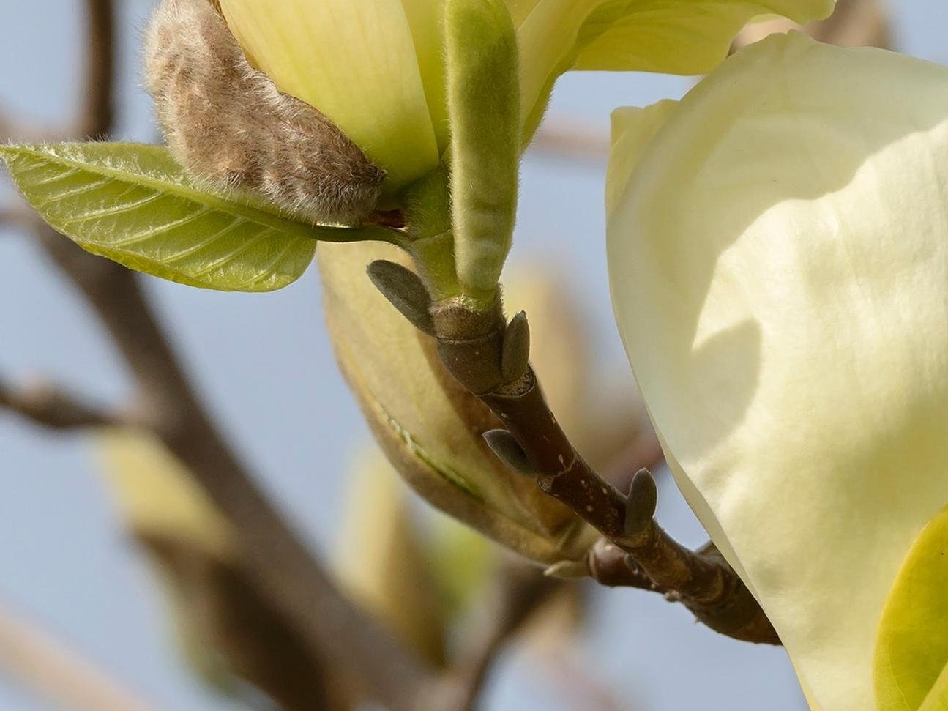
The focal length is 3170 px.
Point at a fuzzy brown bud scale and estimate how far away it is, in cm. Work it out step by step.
Pixel: (246, 116)
Endpoints: (151, 17), (351, 224)
Apparent size = √((351 − 151)² + (224 − 17)²) = 288 px
True size ≈ 3.2 cm
Distance = focal length × true size / apparent size = 3170 × 3.2 / 288 = 35.2 cm
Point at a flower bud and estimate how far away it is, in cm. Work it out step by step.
Pixel: (435, 418)
Endpoints: (319, 252), (547, 564)
Apparent size = √((547 − 319)² + (564 − 252)²) = 386 px
True size ≈ 4.6 cm
Distance = focal length × true size / apparent size = 3170 × 4.6 / 386 = 37.8 cm
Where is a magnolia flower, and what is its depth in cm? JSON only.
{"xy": [849, 435], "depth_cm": 33.8}
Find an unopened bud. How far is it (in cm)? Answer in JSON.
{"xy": [482, 129], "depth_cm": 33.6}
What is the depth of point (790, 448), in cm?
34.0
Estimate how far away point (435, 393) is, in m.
0.37
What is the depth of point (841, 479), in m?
0.34
